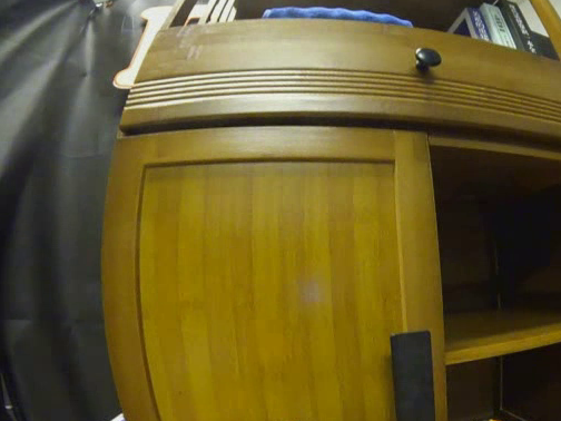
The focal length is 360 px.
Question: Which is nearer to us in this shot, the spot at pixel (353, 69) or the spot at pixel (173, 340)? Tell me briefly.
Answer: The spot at pixel (173, 340) is the nearer one.

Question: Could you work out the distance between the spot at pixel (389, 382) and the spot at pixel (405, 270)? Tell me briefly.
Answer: roughly 0.100 metres

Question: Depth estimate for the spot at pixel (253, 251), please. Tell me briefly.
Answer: Looks like 0.256 metres.

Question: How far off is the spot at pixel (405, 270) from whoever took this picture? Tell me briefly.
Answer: Estimated at 0.249 metres.

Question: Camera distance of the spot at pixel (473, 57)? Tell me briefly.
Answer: I'd estimate 0.306 metres.

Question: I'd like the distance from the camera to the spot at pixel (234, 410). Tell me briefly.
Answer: Its depth is about 0.227 metres.

